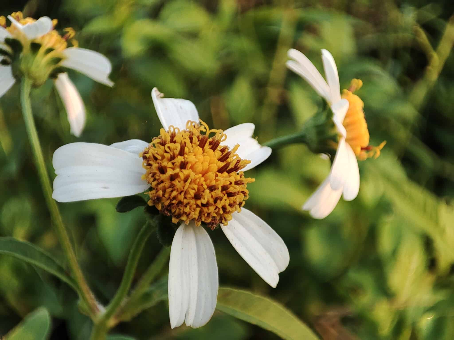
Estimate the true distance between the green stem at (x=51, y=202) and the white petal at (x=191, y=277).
Straight line: 19 millimetres.
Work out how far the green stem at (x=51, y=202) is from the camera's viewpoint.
Estimated at 71 millimetres.
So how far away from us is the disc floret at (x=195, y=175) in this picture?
I'd estimate 69 millimetres.
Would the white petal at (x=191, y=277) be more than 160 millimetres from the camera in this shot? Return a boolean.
false
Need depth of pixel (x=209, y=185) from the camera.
69 millimetres.
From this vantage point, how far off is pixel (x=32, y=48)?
It's roughly 79 millimetres from the lens.
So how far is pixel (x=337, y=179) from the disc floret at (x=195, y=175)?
It's about 17 millimetres.
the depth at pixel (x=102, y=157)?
That's 67 millimetres.
